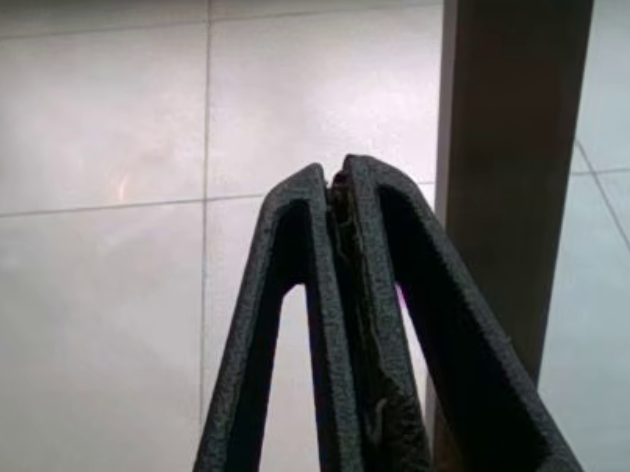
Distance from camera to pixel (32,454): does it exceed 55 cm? yep
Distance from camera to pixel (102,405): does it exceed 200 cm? nope
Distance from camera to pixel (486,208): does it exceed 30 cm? yep
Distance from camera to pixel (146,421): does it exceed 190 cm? nope
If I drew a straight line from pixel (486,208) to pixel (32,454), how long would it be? 65.0 cm
